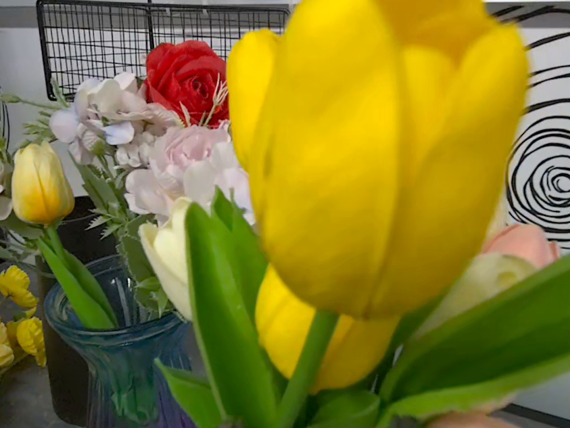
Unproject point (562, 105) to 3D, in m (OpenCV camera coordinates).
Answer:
(0.274, -0.099, 0.421)

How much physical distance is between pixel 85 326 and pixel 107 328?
0.01 meters

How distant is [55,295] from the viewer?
0.31 metres

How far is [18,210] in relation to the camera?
280 millimetres

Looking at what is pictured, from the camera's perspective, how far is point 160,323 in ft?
0.97

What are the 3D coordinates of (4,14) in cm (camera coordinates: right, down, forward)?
(-43.4, -29.2, 72.0)

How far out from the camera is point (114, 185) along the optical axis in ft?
1.02

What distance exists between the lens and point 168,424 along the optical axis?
32.7 cm

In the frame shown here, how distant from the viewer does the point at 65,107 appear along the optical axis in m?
0.31

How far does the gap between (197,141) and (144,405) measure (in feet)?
0.58

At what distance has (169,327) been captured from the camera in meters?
0.30

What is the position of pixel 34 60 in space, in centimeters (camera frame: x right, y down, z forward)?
(-38.9, -22.6, 72.5)

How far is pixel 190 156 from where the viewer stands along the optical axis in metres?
0.25

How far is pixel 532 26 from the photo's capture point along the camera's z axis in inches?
16.12
